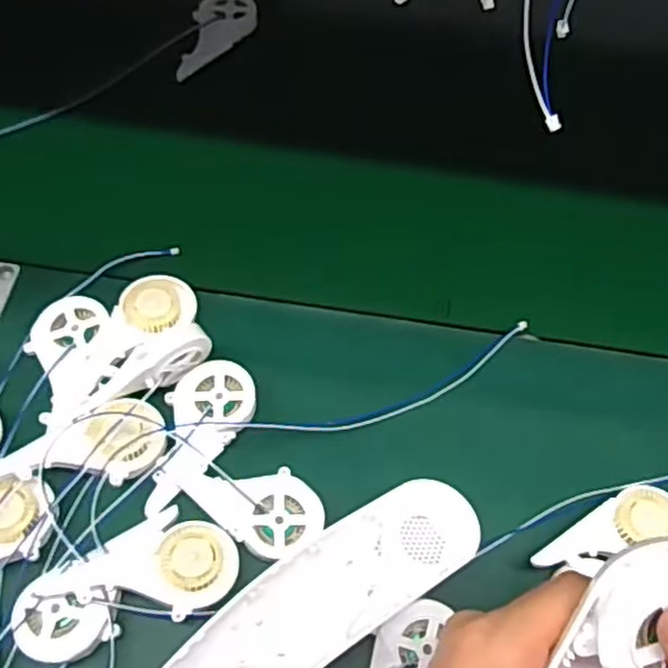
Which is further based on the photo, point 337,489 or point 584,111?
point 584,111

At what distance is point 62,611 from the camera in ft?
1.132

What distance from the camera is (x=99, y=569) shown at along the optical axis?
351mm

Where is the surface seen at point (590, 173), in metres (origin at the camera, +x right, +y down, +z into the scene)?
(0.344, -0.214, 0.955)

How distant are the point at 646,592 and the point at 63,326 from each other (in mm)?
348

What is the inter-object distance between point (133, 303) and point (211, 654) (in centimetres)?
21.5

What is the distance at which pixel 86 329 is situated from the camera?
42.9cm

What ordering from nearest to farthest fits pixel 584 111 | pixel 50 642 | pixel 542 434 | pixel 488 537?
pixel 50 642 → pixel 488 537 → pixel 542 434 → pixel 584 111

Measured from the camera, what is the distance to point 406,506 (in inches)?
14.59

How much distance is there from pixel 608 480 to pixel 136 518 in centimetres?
26.7

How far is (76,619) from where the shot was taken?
34.5cm

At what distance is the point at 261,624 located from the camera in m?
0.329

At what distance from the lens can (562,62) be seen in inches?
34.52

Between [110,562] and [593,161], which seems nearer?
[110,562]

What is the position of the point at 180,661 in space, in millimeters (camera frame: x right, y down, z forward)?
(-69, 147, 311)

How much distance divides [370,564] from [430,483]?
0.055 meters

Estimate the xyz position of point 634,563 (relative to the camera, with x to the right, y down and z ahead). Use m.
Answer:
(0.091, 0.070, 0.206)

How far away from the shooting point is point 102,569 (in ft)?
1.155

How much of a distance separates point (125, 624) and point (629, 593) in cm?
25.5

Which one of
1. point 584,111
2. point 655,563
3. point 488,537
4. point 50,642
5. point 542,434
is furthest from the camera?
point 584,111

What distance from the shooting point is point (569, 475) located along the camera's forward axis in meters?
0.406

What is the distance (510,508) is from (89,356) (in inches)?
10.13

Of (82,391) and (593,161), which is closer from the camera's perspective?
(82,391)
